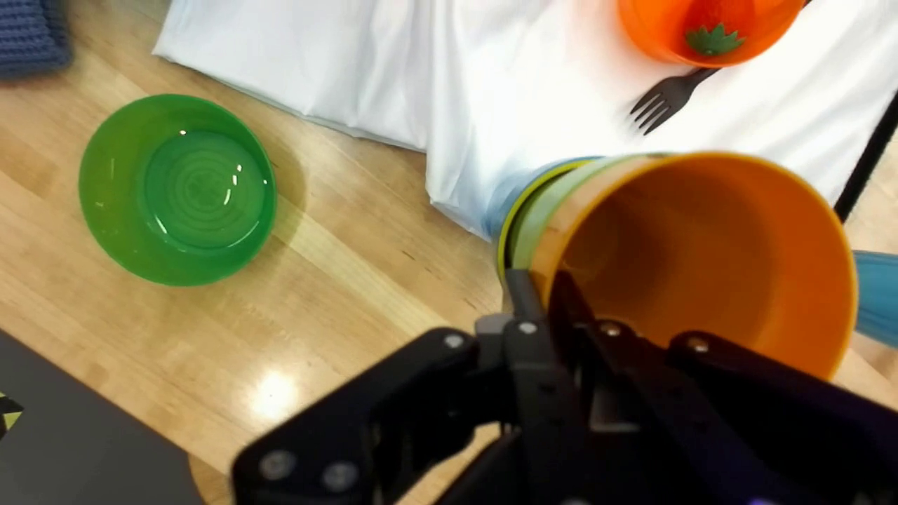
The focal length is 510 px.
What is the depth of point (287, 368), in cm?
39.3
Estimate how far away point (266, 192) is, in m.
0.361
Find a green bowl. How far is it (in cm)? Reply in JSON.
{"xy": [176, 181], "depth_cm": 36.5}
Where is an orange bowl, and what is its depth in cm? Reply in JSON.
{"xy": [662, 34], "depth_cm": 35.6}
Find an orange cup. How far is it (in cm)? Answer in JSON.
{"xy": [697, 240], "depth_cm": 21.0}
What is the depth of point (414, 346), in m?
0.116
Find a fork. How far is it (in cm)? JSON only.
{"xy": [665, 99], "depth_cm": 37.3}
